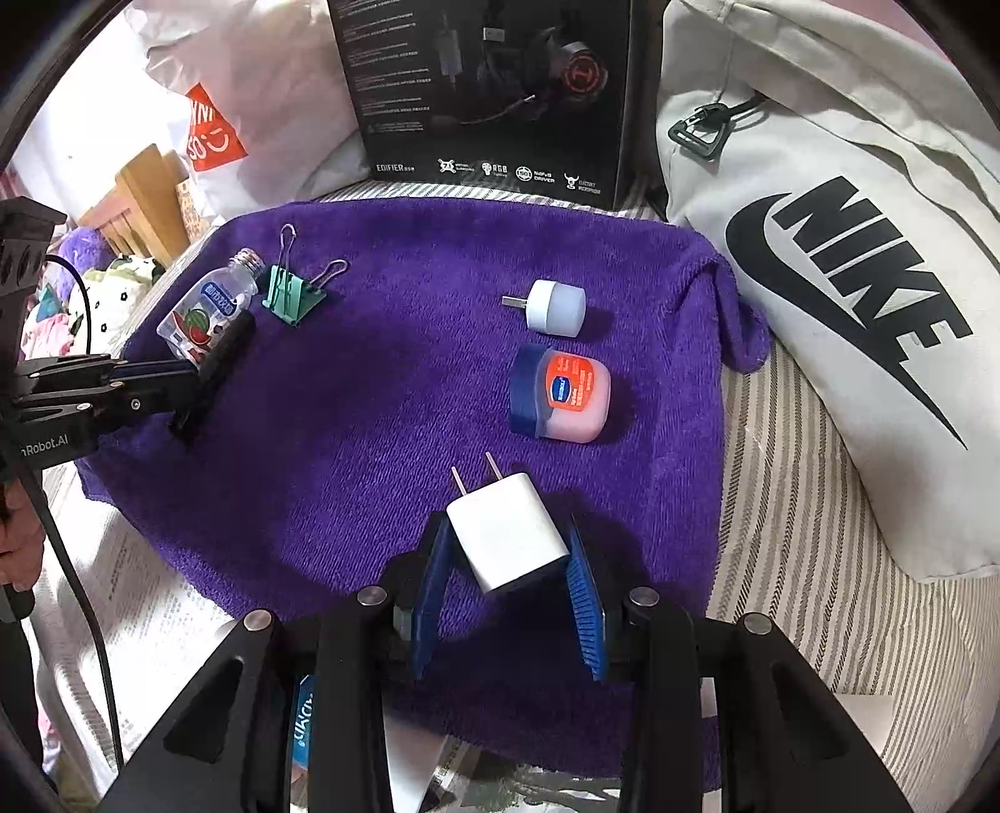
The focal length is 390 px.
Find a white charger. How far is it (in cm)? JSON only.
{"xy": [512, 543], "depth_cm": 10.2}
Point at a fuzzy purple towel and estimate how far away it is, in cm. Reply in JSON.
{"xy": [314, 473], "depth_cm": 14.2}
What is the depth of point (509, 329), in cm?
16.9
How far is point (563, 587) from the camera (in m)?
0.12
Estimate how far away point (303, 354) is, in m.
0.17
